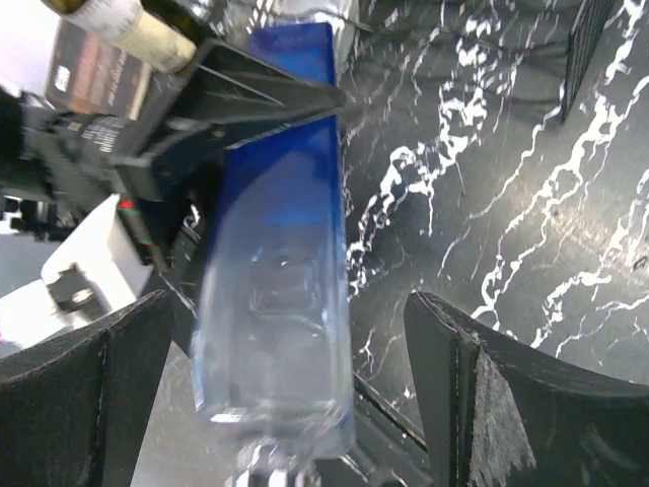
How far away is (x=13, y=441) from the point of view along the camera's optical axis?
66 mm

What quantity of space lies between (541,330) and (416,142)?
0.671ft

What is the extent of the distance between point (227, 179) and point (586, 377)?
188 mm

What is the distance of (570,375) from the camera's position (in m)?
0.077

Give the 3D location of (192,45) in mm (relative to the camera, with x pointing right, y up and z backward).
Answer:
(-149, 223, -491)

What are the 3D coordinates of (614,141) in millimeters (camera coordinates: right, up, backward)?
(236, 83, -362)

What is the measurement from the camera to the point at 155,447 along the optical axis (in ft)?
1.845

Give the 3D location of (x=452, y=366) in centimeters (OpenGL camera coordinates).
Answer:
(3.0, -2.9, -10.3)

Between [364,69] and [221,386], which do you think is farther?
[364,69]

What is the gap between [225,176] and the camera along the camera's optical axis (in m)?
0.230

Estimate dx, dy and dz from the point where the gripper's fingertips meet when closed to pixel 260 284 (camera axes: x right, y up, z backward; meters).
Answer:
(-0.017, 0.001, -0.047)

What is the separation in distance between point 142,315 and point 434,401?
8.3 cm

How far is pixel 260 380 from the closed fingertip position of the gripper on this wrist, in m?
0.046

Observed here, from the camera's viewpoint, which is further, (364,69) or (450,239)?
(364,69)

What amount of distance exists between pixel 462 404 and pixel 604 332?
0.327 metres

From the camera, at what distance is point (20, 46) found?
67.2cm

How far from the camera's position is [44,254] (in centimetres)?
68.4

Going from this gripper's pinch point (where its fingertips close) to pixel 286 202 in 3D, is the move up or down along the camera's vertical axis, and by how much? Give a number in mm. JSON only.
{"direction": "up", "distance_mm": 39}

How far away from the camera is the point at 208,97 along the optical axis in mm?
226

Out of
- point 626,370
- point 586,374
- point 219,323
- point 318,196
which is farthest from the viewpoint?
point 626,370

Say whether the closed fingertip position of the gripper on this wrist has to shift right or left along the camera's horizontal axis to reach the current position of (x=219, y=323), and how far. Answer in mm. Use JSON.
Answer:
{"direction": "left", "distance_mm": 33}

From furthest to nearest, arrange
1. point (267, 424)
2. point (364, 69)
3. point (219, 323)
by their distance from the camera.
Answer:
point (364, 69) > point (219, 323) > point (267, 424)

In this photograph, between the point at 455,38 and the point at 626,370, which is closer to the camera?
the point at 626,370

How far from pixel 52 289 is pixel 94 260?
0.068 ft

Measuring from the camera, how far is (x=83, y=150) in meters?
0.229

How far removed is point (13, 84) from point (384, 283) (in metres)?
0.690

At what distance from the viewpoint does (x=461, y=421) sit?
9.8 centimetres
